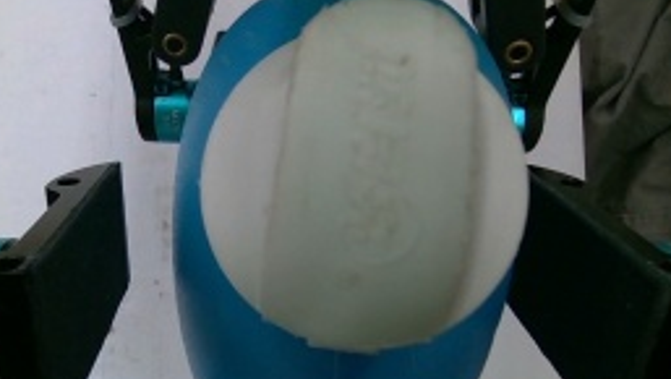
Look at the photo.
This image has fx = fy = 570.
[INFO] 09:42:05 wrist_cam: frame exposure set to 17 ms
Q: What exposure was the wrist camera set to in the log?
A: The log says the exposure was set to 17 ms.
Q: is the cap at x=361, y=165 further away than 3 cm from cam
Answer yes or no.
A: Yes
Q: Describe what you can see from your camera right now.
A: A blue container with a white, embossed top fills the middle of the view, resting over a pale surface. Black gripper parts with teal fittings are visible on both sides. Some dark greyish-brown material shows at the upper right.
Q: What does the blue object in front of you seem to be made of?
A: Smooth plastic
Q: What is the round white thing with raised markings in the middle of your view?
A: It looks like the white cap of a blue bottle or container.
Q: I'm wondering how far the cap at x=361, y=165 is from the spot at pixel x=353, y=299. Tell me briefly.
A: Approximately 1.6 cm.
